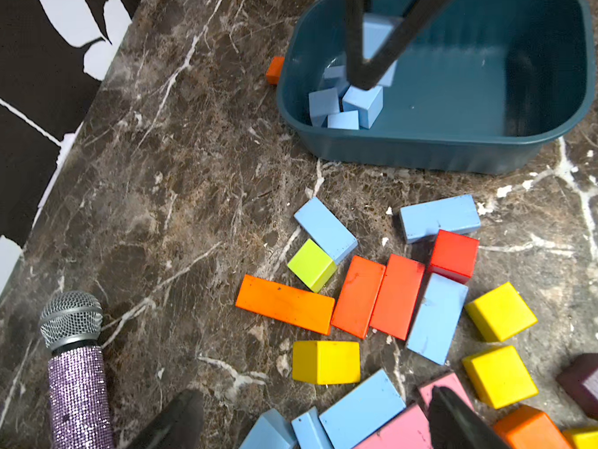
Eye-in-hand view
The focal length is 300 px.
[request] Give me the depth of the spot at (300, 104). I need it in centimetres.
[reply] 30.7 centimetres
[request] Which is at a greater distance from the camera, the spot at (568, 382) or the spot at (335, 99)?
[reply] The spot at (335, 99)
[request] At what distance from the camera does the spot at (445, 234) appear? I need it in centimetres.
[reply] 23.0 centimetres
